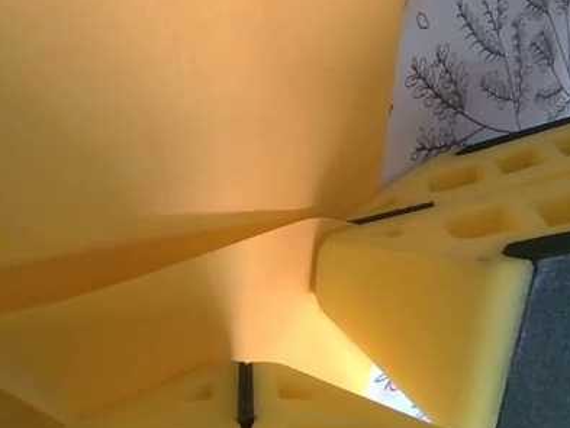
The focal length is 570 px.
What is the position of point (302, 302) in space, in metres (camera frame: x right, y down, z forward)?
(0.003, 0.017, 0.110)

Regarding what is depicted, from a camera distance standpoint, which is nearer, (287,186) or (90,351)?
(90,351)

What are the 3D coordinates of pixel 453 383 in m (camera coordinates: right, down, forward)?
(0.025, 0.026, 0.089)

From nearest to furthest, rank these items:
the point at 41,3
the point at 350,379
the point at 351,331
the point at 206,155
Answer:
the point at 41,3, the point at 206,155, the point at 351,331, the point at 350,379

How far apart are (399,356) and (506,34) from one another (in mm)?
87

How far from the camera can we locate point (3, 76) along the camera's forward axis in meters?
0.062

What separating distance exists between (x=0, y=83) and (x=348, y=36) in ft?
0.201

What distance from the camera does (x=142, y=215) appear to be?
81 millimetres

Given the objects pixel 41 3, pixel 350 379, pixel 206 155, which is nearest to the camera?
pixel 41 3

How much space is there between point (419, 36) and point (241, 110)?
0.048 metres

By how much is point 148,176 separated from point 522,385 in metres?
0.062

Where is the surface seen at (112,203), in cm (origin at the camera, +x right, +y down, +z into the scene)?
(-2.4, -0.1, 7.7)

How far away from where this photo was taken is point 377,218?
0.108 meters

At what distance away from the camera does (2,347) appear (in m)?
0.071

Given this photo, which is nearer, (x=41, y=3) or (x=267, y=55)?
(x=41, y=3)

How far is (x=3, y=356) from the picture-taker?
0.071 metres

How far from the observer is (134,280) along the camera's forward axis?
8.2cm

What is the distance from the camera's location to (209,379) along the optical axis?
0.084 meters

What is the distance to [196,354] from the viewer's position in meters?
0.094

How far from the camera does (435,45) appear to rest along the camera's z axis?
120 mm
